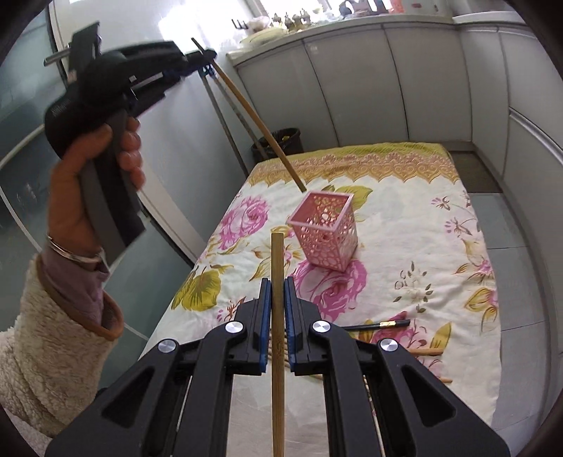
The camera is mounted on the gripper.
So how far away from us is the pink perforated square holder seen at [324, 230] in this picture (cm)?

Approximately 26.9cm.

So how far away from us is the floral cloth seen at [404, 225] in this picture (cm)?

Approximately 34.0cm.

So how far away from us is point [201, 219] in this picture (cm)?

Approximately 78.5cm.

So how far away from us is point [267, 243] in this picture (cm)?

Approximately 44.3cm.

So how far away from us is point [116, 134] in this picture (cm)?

Approximately 11.8cm.

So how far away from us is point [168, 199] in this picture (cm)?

Approximately 52.6cm.

